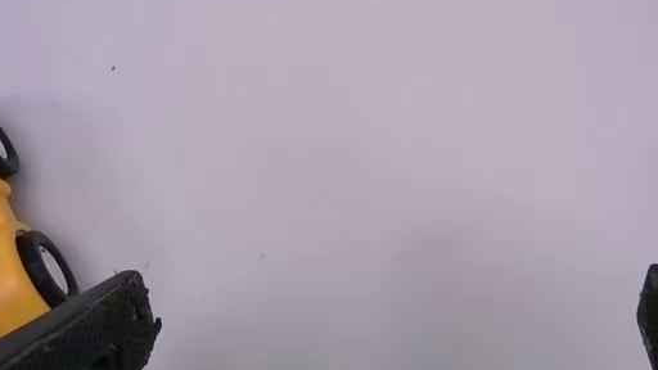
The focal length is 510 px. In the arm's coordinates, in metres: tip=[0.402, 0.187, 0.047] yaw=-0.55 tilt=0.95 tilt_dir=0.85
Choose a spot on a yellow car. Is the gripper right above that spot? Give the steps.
Yellow car: pixel (26, 276)
Where the gripper would land: (339, 329)
Gap right in the image ≈ -0.085 m
Gap up in the image ≈ 0.009 m
Image right, in the arm's axes = (cos(yaw), sin(yaw)) = (cos(-0.55), sin(-0.55)) = (0.853, -0.523)
Image up, in the arm's axes = (-sin(yaw), cos(yaw)) = (0.523, 0.853)
Move = gap right · image right + gap up · image up = -0.085 · (0.853, -0.523) + 0.009 · (0.523, 0.853) = (-0.068, 0.052) m
Goal = tip + move = (0.402, 0.187) + (-0.068, 0.052) = (0.334, 0.239) m
Length of the move = √((-0.068)² + 0.052²) = 0.086 m
Lined up (within 0.02 m)? 0.086 ≥ 0.02, so no
